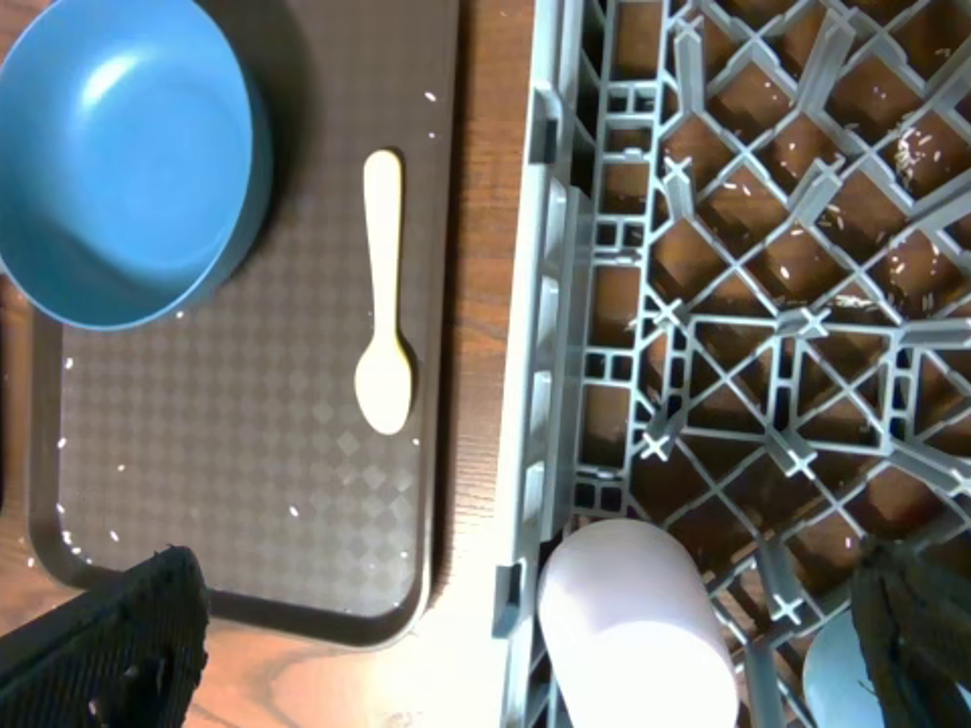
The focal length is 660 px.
how far sideways is the spoon at (385, 377) from the tool tip
Measure in mm. Reply in plain English.
It comes to 76 mm to the left.
camera to the spoon at (385, 377) distance pls
Measure in mm. Reply in plain English.
374 mm.
